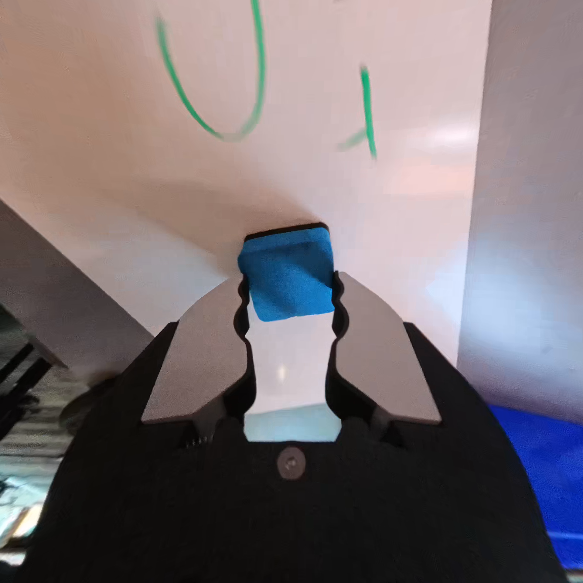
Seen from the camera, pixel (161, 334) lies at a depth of 8.7cm.
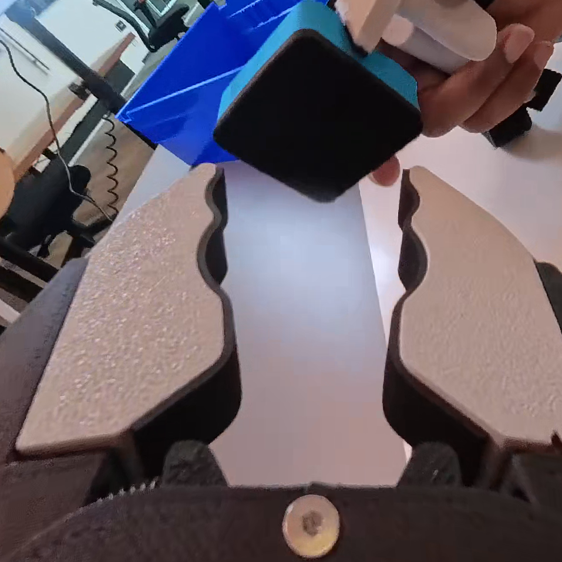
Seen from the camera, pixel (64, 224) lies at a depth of 247.3cm.
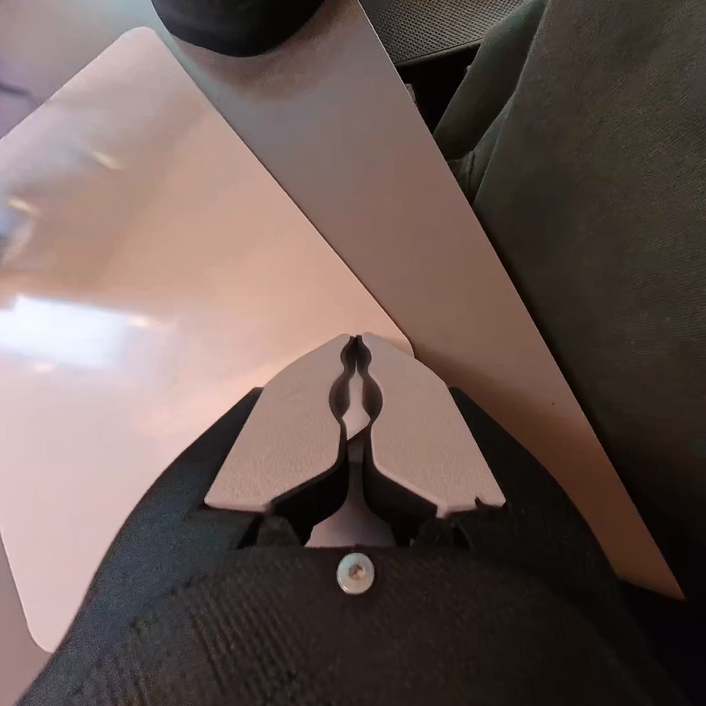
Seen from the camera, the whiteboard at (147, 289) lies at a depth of 18.2cm.
